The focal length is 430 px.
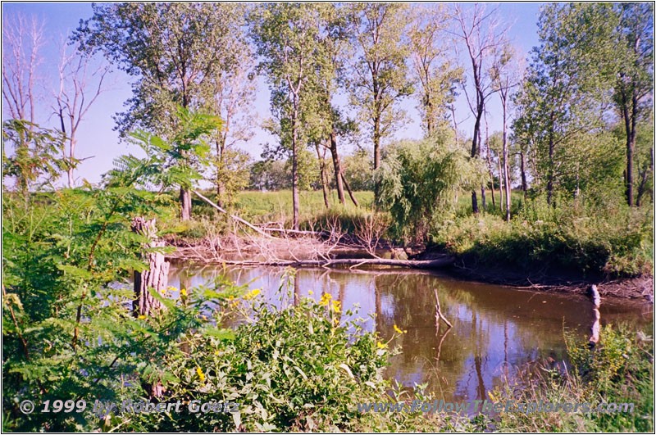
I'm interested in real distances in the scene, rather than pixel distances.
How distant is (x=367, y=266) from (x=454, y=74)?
13725 mm

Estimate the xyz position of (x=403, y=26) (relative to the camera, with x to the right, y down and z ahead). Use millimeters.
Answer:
(4102, -10445, 23391)

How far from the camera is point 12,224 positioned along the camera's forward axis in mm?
2646

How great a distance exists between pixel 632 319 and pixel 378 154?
1723 centimetres

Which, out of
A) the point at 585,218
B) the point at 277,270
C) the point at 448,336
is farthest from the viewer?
the point at 277,270

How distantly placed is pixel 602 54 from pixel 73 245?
17.0 meters

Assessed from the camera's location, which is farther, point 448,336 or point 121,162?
point 448,336

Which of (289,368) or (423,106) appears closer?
(289,368)

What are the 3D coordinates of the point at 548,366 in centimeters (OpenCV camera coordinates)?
(283, 192, 550)

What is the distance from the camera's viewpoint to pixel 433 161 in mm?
15695

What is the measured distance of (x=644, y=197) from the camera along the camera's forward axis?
51.6ft

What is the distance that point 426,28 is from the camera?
76.6 ft

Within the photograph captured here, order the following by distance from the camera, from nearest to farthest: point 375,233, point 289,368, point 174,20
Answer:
point 289,368 → point 375,233 → point 174,20

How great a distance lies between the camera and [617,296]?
32.1 feet

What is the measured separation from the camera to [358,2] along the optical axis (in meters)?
23.3

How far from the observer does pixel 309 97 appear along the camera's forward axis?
22.2m

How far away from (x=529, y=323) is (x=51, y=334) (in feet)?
26.2

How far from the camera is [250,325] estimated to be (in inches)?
153

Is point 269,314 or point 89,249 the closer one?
point 89,249

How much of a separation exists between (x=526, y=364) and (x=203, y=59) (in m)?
21.0

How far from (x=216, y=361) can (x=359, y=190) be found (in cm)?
4209

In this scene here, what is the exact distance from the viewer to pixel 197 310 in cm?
248

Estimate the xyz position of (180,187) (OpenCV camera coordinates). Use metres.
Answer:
(-1.01, -0.21, 2.95)
